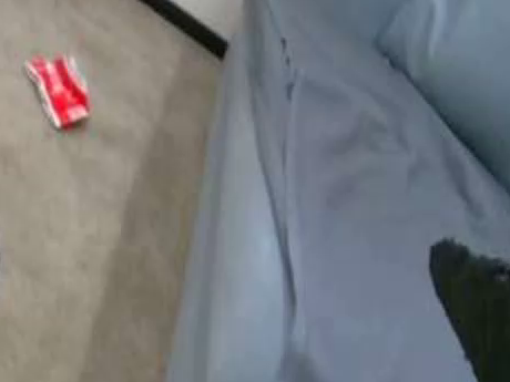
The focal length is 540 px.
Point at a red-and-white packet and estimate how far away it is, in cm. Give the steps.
Pixel: (58, 79)
Edge pixels: (47, 59), (78, 123)
Size in pixels = sqrt((78 - 47)^2 + (123 - 59)^2) = 71 px
True size ≈ 14.5 cm
Depth = focal length * true size / size in pixels = 540 * 14.5 / 71 = 110.3 cm
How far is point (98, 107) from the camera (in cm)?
113.5
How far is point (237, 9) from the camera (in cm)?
171.3
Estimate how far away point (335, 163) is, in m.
0.589
